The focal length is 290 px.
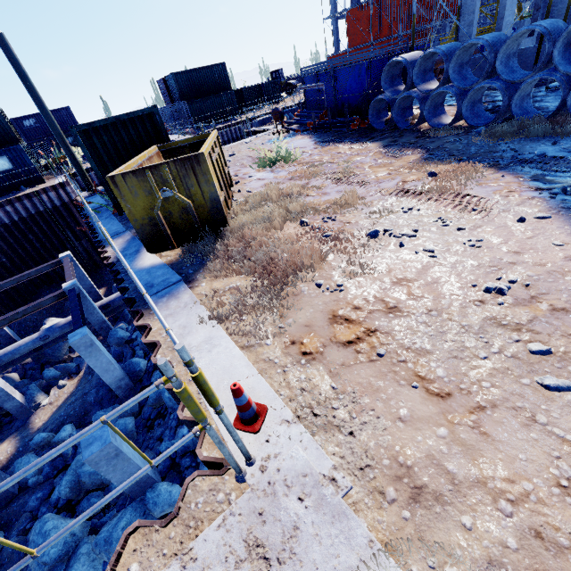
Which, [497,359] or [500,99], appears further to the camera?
[500,99]

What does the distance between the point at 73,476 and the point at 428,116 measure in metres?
17.0

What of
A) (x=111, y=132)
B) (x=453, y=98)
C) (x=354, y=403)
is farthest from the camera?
(x=453, y=98)

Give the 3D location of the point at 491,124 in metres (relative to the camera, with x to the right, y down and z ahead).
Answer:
(5.87, -4.60, 8.15)

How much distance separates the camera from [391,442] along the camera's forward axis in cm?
223

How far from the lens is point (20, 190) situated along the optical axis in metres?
19.6

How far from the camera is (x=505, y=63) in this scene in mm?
8172

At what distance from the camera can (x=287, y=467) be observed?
2.23 metres

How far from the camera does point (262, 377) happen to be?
297 cm

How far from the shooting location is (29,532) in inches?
356

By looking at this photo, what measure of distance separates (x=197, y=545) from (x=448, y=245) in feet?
14.6

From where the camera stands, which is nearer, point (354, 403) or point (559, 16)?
point (354, 403)

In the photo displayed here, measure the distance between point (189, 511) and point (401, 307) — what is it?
2829mm

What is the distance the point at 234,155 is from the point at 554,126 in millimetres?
11109

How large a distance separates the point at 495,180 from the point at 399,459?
6.03 meters

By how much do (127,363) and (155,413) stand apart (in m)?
3.08

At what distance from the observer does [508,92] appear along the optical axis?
8086 millimetres

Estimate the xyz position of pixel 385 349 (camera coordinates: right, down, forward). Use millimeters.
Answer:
(1037, 659, 2949)

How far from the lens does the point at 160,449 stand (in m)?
8.59

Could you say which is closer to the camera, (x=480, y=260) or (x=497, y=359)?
(x=497, y=359)

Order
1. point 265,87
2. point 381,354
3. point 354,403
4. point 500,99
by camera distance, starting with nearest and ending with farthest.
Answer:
point 354,403
point 381,354
point 500,99
point 265,87

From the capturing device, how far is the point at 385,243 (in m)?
4.62

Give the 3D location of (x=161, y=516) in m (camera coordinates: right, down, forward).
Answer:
(-3.11, 5.80, 7.18)
